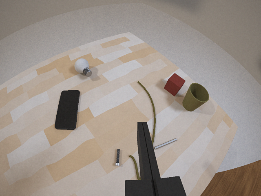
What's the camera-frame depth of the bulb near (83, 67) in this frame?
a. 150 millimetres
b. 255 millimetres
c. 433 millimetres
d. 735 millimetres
c
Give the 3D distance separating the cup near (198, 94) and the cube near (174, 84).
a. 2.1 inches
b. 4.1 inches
b
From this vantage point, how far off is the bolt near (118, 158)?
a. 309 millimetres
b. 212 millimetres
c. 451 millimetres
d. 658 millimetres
a
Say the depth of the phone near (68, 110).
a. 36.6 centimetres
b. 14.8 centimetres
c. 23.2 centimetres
a
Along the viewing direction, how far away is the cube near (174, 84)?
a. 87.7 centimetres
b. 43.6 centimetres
b
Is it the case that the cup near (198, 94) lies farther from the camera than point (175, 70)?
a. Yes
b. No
b
